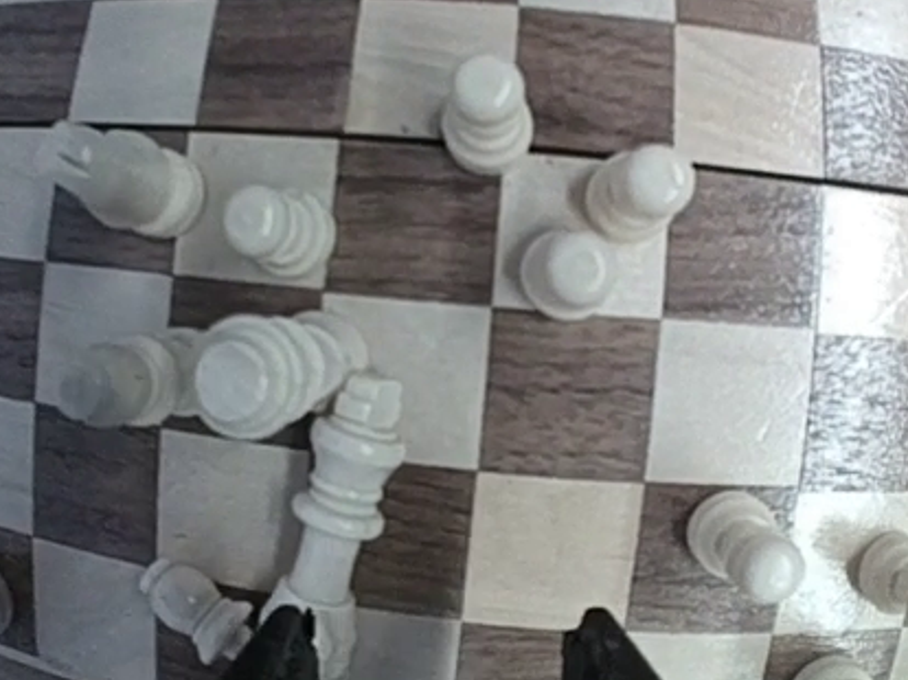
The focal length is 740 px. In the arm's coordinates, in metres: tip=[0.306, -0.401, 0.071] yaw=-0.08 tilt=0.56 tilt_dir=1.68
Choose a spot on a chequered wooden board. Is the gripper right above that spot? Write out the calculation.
Chequered wooden board: pixel (268, 3)
Where the gripper would land: (462, 572)
Offset right in the image ≈ -0.040 m
Offset up in the image ≈ 0.109 m
Image right, in the arm's axes = (cos(yaw), sin(yaw)) = (cos(-0.08), sin(-0.08)) = (0.997, -0.080)
Image up, in the arm's axes = (-sin(yaw), cos(yaw)) = (0.080, 0.997)
Move = offset right × image right + offset up × image up = -0.040 × (0.997, -0.080) + 0.109 × (0.080, 0.997) = (-0.031, 0.112) m
Target = tip + move = (0.306, -0.401) + (-0.031, 0.112) = (0.275, -0.289) m
Length of the move = √((-0.031)² + 0.112²) = 0.116 m
Lined up (within 0.02 m)? 0.116 ≥ 0.02, so no
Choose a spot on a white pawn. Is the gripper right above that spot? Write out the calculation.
White pawn: pixel (735, 540)
Where the gripper would land: (462, 572)
Offset right in the image ≈ 0.045 m
Offset up in the image ≈ 0.010 m
Image right, in the arm's axes = (cos(yaw), sin(yaw)) = (cos(-0.08), sin(-0.08)) = (0.997, -0.080)
Image up, in the arm's axes = (-sin(yaw), cos(yaw)) = (0.080, 0.997)
Move = offset right × image right + offset up × image up = 0.045 × (0.997, -0.080) + 0.010 × (0.080, 0.997) = (0.046, 0.006) m
Target = tip + move = (0.306, -0.401) + (0.046, 0.006) = (0.352, -0.395) m
Length of the move = √(0.046² + 0.006²) = 0.046 m
Lined up (within 0.02 m)? 0.046 ≥ 0.02, so no
